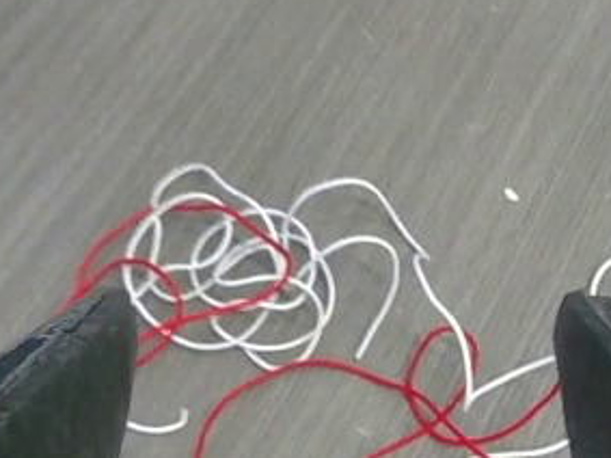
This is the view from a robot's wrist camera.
What's the range from the camera to the spot at (478, 340), in centimetres? Digits only. Answer: 32.0
Distance of the spot at (381, 266) relative to the spot at (357, 35), in centimetres? Digits only. Answer: 9.6
Let me know the depth of the spot at (52, 76). Use centimetres. Digits only. Answer: 35.3
Along the viewing direction, how far away is the spot at (452, 418), in centimetres? Digits only. Answer: 31.0
camera to the spot at (31, 234) distance pls
Use centimetres. Digits only. Answer: 33.0
